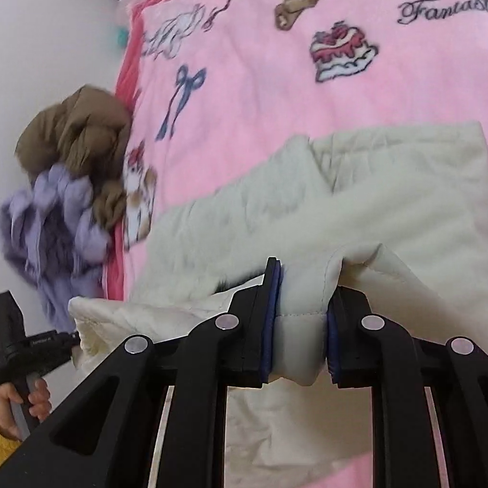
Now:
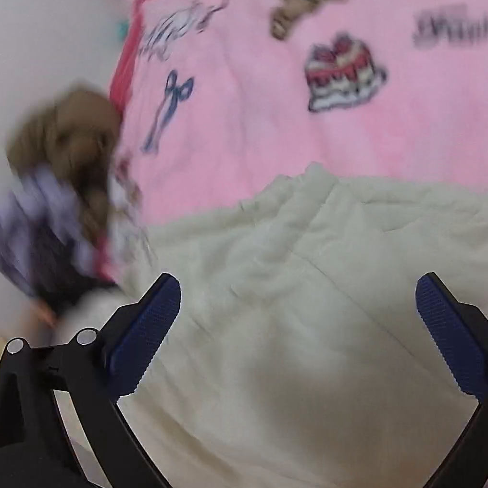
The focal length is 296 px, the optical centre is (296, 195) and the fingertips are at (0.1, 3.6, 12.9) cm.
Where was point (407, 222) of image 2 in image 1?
[400, 156]
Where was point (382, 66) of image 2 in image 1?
[374, 43]
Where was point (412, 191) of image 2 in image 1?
[405, 131]
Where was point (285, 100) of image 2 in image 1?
[294, 75]
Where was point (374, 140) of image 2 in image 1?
[372, 98]
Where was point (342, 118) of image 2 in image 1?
[344, 85]
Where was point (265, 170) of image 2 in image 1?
[280, 134]
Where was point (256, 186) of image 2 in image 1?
[271, 148]
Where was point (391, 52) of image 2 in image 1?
[380, 31]
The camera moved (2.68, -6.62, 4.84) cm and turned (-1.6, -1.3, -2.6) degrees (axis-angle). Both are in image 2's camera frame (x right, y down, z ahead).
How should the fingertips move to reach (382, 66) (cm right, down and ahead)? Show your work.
In image 1: (374, 43)
Lens distortion: too large to triangulate
Depth ≈ 27.7 cm
Right of the camera ≈ 8.9 cm
Down from the camera ≈ -13.4 cm
Offset = (right, down, depth) − fingertips = (8.9, -13.4, 27.7) − (0.1, 3.6, 12.9) = (8.8, -17.0, 14.8) cm
Between the fingers? no
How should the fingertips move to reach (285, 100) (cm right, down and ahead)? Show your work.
In image 1: (294, 75)
Lens distortion: too large to triangulate
Depth ≈ 34.3 cm
Right of the camera ≈ -1.3 cm
Down from the camera ≈ -11.5 cm
Offset = (right, down, depth) − fingertips = (-1.3, -11.5, 34.3) − (0.1, 3.6, 12.9) = (-1.4, -15.1, 21.4) cm
Between the fingers? no
